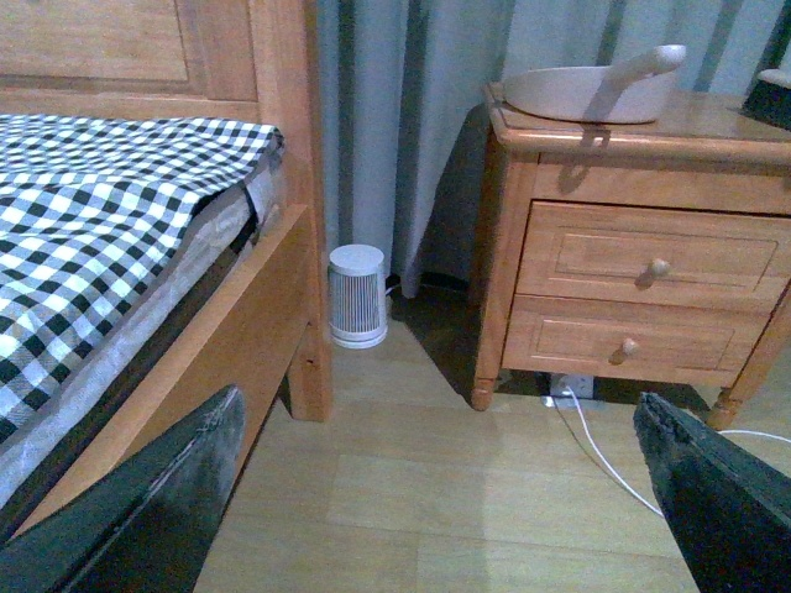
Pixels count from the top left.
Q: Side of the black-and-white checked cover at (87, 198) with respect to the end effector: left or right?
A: left
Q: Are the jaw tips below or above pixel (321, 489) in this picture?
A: above
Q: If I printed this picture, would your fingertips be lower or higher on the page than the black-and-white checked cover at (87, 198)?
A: lower
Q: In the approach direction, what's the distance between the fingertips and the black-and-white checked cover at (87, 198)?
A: 0.272m
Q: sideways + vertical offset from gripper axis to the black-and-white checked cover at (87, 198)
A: left: 0.234m / down: 0.043m
